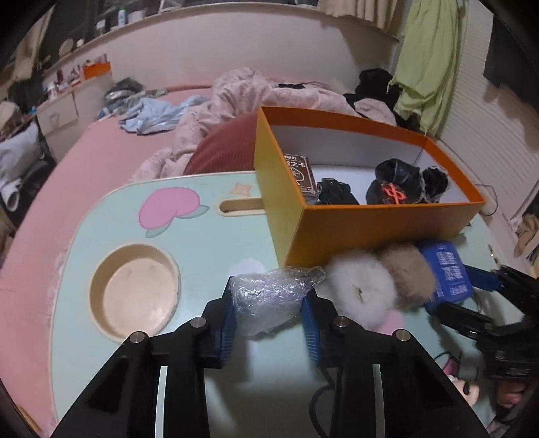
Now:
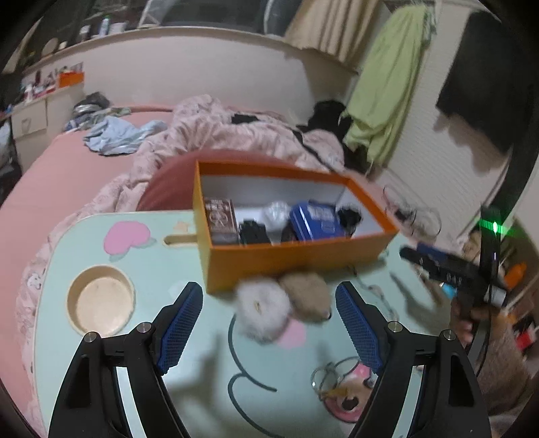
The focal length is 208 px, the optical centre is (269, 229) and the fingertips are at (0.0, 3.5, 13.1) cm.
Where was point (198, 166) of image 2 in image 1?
[263, 115]
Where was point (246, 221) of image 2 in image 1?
[326, 181]
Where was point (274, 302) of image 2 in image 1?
[377, 286]
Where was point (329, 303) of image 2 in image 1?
[432, 286]
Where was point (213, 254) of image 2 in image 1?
[306, 215]
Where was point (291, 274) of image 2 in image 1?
[392, 247]
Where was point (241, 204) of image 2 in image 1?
[315, 162]
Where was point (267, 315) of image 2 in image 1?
[371, 305]
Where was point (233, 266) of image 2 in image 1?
[330, 233]
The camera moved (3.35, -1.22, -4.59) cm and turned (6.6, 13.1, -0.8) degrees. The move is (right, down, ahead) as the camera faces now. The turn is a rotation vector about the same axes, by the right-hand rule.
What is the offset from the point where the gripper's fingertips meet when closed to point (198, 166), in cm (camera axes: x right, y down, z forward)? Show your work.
Match in image 1: (263, 115)
Lens distortion: too large to triangulate
Depth by eye ≈ 19.4 cm
Right of the camera ≈ -7.1 cm
Down from the camera ≈ -6.3 cm
From the fingertips = (right, down, depth) - fingertips = (-7.1, -6.3, 19.4) - (0.0, 3.5, 13.1) = (-7.1, -9.8, 6.3) cm
Between the fingers? no
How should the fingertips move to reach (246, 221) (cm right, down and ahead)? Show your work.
Match in image 1: (326, 181)
Lens distortion: too large to triangulate
Depth by eye ≈ 22.4 cm
Right of the camera = (x - centre x) · depth / focal length = (246 - 269) · 22.4 / 208 = -2.5 cm
Down from the camera = (y - centre y) · depth / focal length = (221 - 229) · 22.4 / 208 = -0.9 cm
From the fingertips = (right, down, depth) - fingertips = (-2.5, -0.9, 22.4) - (0.0, 3.5, 13.1) = (-2.5, -4.4, 9.3) cm
Between the fingers? no
